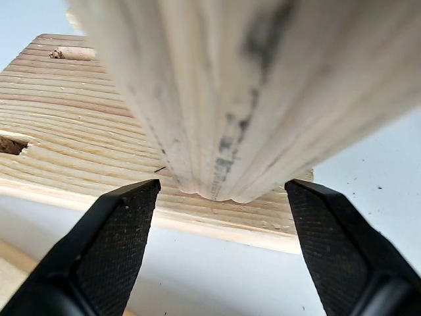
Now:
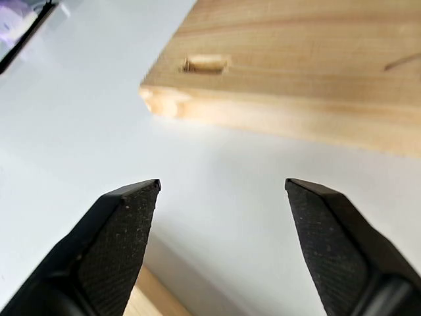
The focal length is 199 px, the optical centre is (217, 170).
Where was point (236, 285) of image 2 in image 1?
out of view
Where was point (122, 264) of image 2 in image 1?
on the gripper
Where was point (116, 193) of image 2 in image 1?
on the gripper
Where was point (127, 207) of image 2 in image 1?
on the gripper
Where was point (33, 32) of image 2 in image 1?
out of view
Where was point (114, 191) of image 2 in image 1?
on the gripper
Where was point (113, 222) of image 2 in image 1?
on the gripper
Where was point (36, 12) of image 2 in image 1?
out of view
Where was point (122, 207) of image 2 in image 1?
on the gripper
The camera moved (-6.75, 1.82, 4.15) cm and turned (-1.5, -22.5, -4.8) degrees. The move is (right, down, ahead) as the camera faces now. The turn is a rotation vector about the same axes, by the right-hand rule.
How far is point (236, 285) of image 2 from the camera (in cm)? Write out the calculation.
In image 1: out of view, so can't triangulate
Estimated depth ≈ 9.6 cm
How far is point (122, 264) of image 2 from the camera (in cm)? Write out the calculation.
In image 1: it moves with the camera, so can't triangulate
Estimated depth ≈ 6.6 cm
